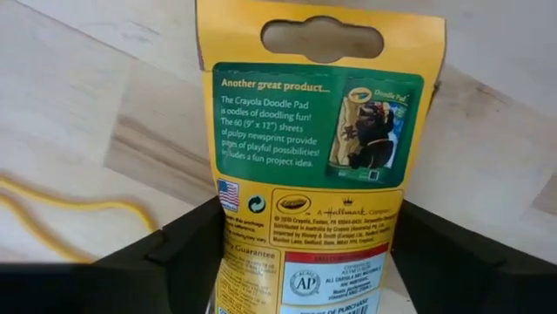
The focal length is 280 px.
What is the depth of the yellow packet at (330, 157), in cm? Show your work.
True span ≈ 6.1 cm
Opposite edges: (211, 157), (413, 157)
Span in pixels = 413 − 211 = 202 px
Depth = focal length × true span ÷ span in pixels = 280 × 6.1 ÷ 202 = 8.5 cm
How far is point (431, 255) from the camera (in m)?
0.076
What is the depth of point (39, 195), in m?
0.111
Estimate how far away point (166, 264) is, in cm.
5.9
